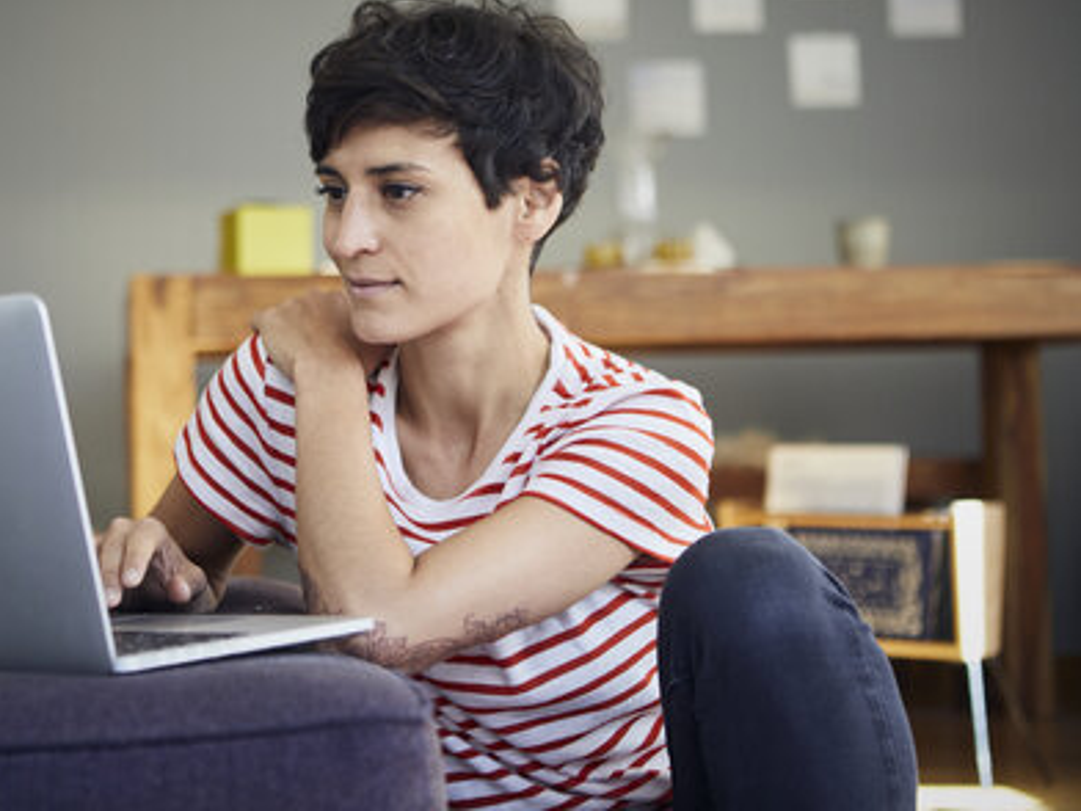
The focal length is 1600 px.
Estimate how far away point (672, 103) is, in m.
3.695
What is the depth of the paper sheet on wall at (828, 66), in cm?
369.5
